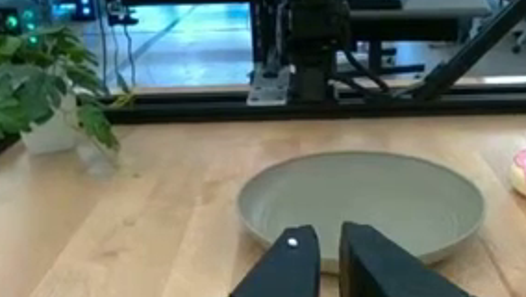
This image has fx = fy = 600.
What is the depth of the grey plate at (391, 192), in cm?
48.2
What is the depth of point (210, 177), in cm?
59.4
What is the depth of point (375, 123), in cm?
71.7
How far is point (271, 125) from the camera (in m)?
0.73
